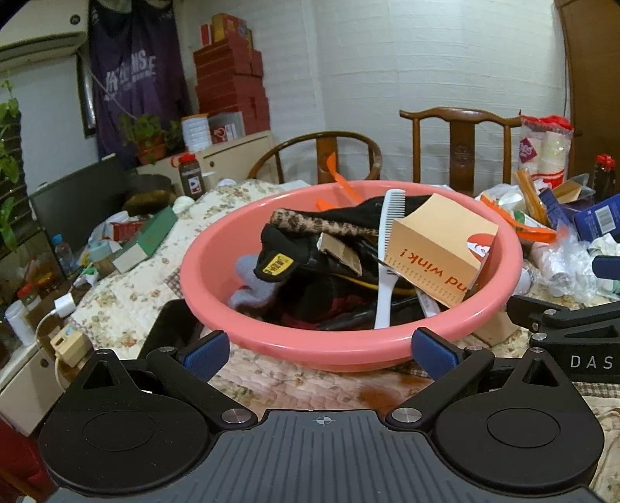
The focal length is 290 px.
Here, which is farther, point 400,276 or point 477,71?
point 477,71

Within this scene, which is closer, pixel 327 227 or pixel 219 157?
pixel 327 227

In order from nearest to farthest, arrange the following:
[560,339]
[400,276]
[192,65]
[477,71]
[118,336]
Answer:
[560,339] → [400,276] → [118,336] → [477,71] → [192,65]

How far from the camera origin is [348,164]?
151.6 cm

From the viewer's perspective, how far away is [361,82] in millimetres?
1300

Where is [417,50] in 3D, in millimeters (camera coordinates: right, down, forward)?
(473, -1049, 1098)

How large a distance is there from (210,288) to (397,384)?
0.195m

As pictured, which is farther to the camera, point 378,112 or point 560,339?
point 378,112

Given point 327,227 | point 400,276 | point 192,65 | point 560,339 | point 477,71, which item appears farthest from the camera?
point 192,65

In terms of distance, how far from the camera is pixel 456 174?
103.6 centimetres

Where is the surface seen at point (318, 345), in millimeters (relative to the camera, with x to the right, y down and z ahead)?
(-2, 49, 163)

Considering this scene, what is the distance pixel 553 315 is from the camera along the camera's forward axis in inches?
4.26

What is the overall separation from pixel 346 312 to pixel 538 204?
39.5 centimetres

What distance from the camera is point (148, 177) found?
0.966 metres

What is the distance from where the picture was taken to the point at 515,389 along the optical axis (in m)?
0.061

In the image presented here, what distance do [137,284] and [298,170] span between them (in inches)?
55.03

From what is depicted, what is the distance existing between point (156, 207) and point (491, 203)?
1.054 meters

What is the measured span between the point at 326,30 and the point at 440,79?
661 mm

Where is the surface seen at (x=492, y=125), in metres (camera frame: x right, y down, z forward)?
(0.871, -0.696, 1.174)

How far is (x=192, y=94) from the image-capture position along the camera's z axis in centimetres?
146.3

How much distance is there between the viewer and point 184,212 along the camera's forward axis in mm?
593

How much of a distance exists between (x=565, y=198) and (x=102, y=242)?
0.934 m

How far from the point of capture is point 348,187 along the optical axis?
15.60 inches
